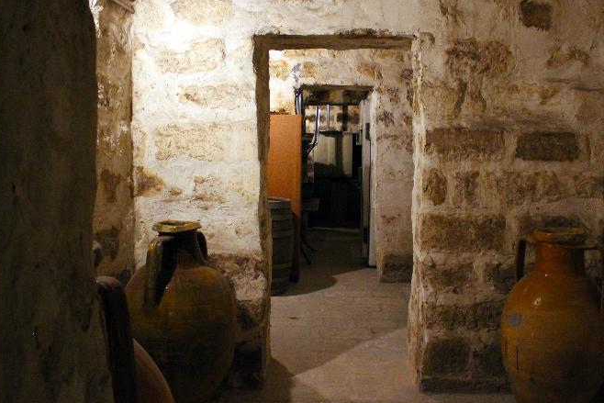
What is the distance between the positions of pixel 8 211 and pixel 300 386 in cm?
210

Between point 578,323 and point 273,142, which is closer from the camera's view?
point 578,323

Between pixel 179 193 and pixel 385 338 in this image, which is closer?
pixel 179 193

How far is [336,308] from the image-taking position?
366 centimetres

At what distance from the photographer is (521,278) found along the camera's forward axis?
2.18 m

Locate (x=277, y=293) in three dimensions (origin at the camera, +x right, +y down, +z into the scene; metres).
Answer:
(-0.18, 0.69, 4.04)

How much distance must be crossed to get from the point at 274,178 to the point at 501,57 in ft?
8.16

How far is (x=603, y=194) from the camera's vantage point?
226 cm

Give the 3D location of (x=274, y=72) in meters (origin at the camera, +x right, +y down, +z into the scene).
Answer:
(-0.23, -1.09, 4.55)

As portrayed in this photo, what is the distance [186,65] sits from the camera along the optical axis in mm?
2369

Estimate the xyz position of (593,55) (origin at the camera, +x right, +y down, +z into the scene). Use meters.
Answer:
(1.23, -0.62, 2.25)

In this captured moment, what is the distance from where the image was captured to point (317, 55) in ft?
14.6

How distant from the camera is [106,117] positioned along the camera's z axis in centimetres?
219

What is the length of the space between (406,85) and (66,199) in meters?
4.16

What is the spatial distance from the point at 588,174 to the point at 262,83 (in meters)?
1.47

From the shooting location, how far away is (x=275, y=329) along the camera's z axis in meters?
3.25

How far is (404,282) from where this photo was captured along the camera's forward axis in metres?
4.45

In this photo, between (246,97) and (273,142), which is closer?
(246,97)

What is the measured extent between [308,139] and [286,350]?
459 centimetres

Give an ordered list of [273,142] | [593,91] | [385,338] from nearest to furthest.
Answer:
[593,91] < [385,338] < [273,142]

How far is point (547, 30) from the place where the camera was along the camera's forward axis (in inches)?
88.8

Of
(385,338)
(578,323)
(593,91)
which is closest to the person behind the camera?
(578,323)

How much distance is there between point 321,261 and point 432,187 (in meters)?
3.16
